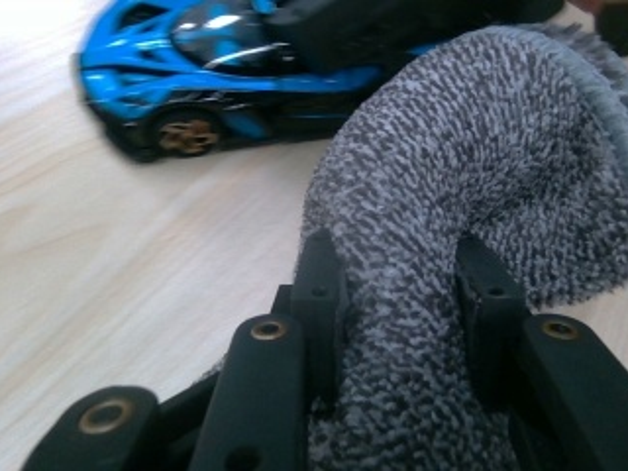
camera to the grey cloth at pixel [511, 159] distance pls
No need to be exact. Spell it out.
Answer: Eight centimetres
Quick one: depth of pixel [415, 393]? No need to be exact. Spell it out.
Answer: Six centimetres
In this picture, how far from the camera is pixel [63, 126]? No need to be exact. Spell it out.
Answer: Fifteen centimetres
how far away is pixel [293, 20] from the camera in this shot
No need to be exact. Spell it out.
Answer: Twelve centimetres
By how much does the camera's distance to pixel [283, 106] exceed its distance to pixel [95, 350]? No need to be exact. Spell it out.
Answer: Two centimetres
